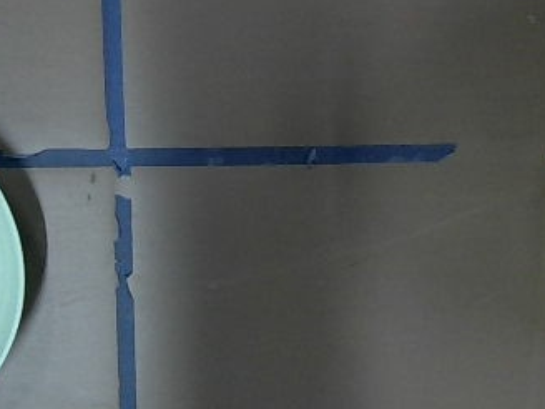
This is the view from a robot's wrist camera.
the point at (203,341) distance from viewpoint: 44.6 centimeters.
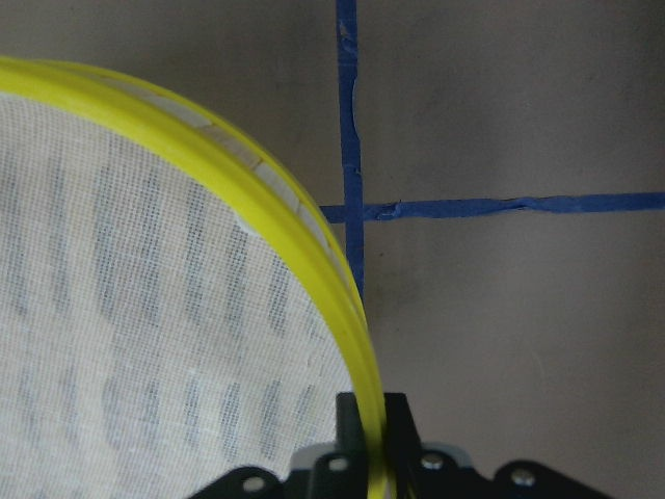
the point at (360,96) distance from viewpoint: 24.8 centimeters.
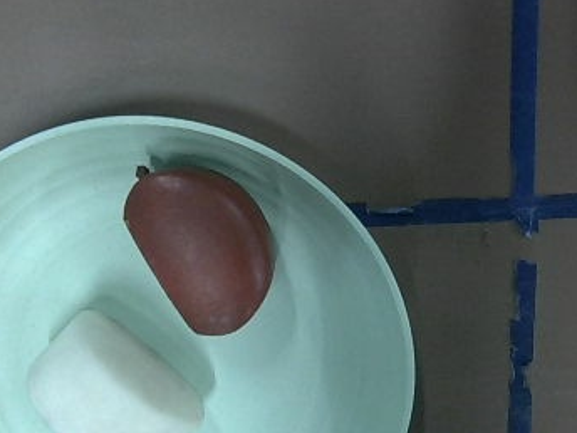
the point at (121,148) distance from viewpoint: 29.0 centimeters.
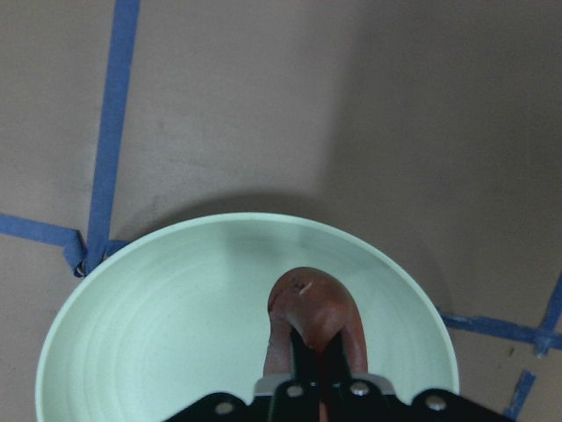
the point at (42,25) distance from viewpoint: 17.3 centimeters.
